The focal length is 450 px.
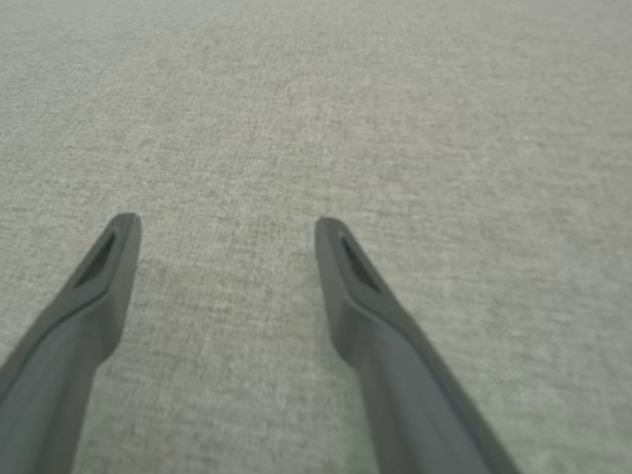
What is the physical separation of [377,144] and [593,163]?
6.2 cm

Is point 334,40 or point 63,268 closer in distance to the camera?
point 63,268

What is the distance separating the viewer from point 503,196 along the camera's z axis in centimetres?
13.3

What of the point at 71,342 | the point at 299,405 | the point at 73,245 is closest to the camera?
the point at 71,342

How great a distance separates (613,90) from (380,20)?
0.102 m

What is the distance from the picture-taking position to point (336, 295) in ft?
0.295

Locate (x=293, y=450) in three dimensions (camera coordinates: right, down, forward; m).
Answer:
(-0.005, 0.041, 0.088)

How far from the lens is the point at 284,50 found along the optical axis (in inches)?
7.57

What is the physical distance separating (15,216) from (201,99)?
7.9cm

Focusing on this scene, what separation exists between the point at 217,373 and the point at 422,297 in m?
0.050

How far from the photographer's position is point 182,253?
0.115 m

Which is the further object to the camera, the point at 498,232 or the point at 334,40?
the point at 334,40

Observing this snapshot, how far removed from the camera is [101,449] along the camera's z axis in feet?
0.280

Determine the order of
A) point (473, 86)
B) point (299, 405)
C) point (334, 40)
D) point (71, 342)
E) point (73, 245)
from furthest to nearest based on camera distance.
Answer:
point (334, 40) → point (473, 86) → point (73, 245) → point (299, 405) → point (71, 342)

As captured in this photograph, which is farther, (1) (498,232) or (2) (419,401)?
(1) (498,232)

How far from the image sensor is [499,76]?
0.176 m

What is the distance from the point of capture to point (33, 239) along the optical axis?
0.117 meters

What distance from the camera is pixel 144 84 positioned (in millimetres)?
173

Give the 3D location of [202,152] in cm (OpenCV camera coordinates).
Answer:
(-3.7, -2.8, 14.3)

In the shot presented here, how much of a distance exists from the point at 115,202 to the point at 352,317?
0.083 m

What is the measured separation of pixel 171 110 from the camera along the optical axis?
16.0 cm

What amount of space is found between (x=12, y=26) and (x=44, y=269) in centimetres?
21.0

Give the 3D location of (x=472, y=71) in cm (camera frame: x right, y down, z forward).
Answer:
(6.0, -6.4, 17.9)
